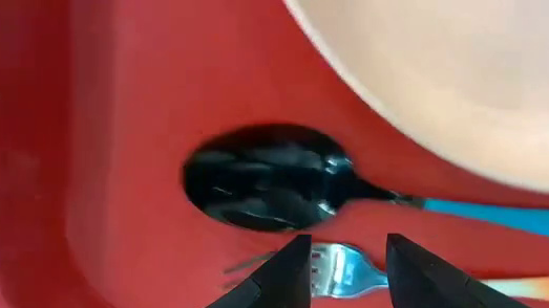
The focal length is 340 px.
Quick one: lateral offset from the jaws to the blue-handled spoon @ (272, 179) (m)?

From here, 0.030 m to the left.

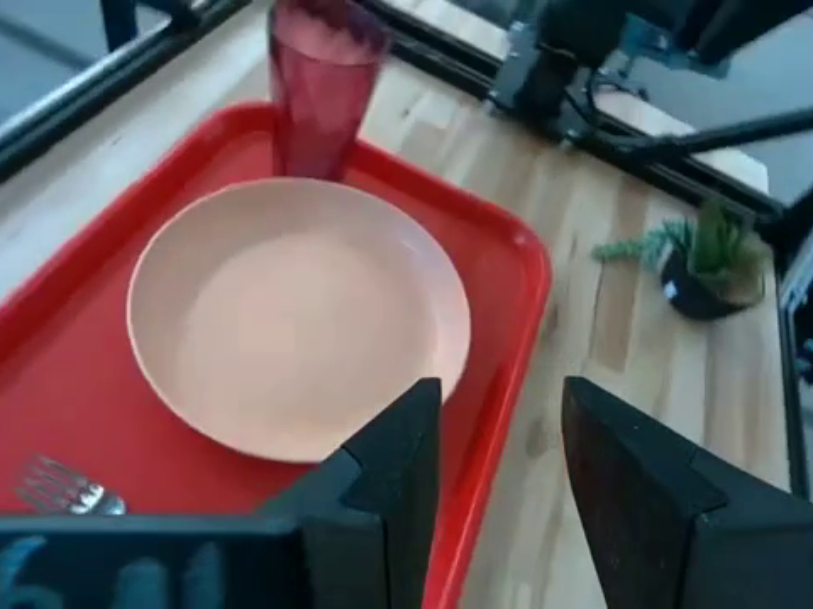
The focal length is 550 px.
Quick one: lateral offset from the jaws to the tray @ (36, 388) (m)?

From here, 0.288 m to the left.

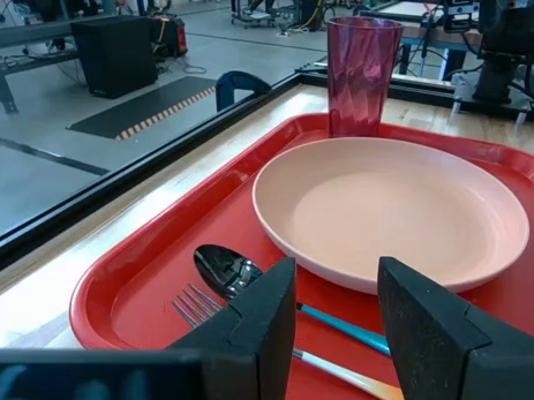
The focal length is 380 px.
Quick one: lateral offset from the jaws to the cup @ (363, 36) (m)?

From here, 0.049 m to the right.

